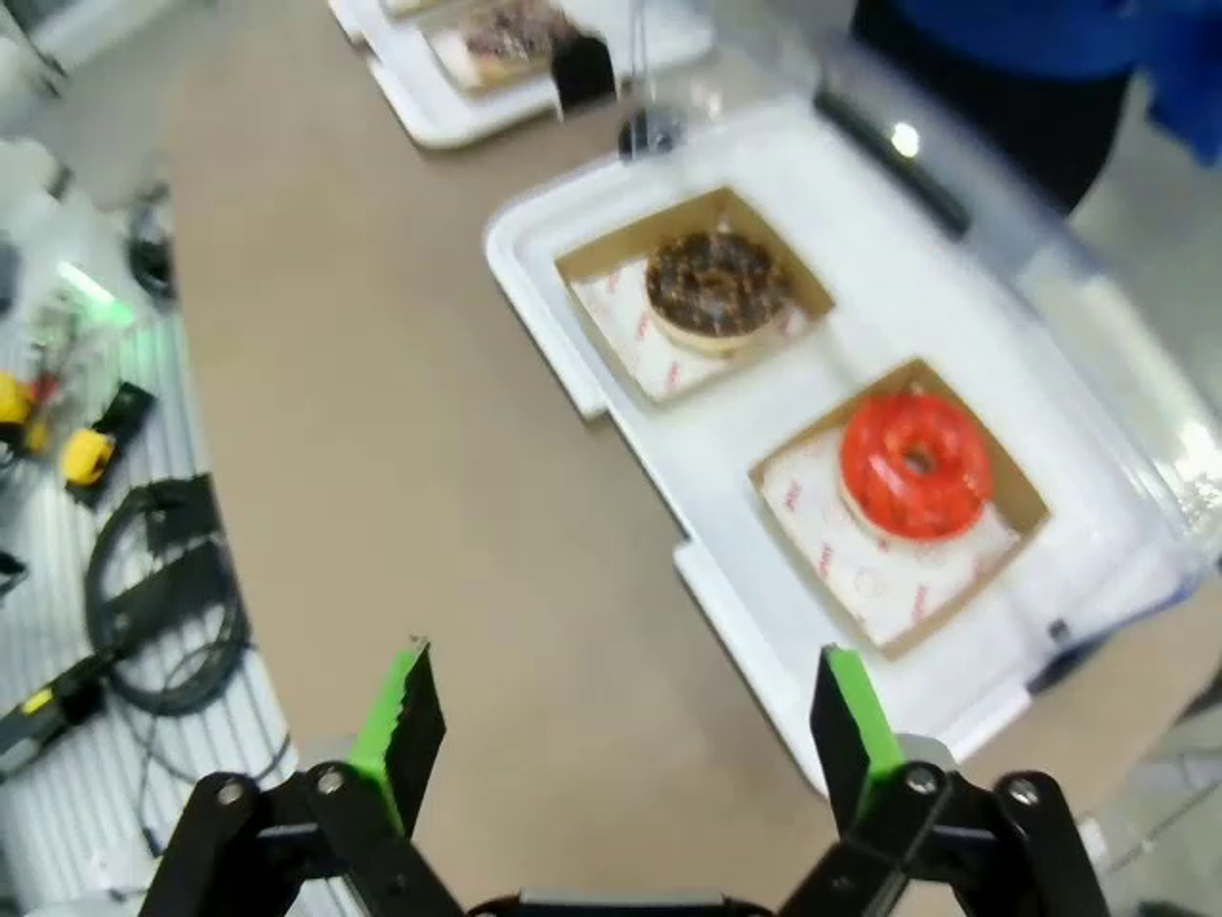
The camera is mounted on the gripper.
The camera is 0.387 meters above the table.
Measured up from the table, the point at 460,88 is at 0.018 meters.
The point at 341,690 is 0.000 meters above the table.
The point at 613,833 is 0.000 meters above the table.
